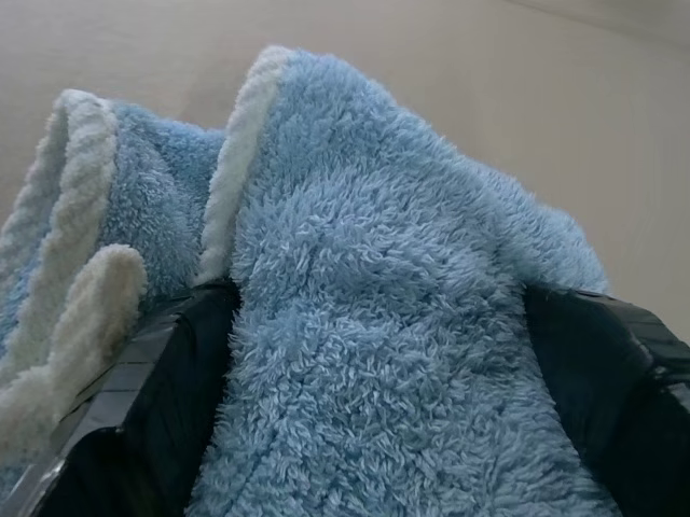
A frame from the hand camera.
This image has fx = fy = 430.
How far apart, point to point, are pixel (578, 275) and the towel at (367, 249)?
=> 4.9 cm
Does pixel (307, 87) appear deeper in the image than pixel (224, 472)? Answer yes or no.
=> Yes
What is the Euclidean distance between pixel (53, 207) and pixel (371, 85)?
=> 7.4 cm
i need the depth for pixel (175, 444)
=> 6.4 cm
What's the distance from my viewpoint to the towel at (367, 249)?
=> 8.3 cm
What's the depth to pixel (239, 403)?
=> 7.8 cm
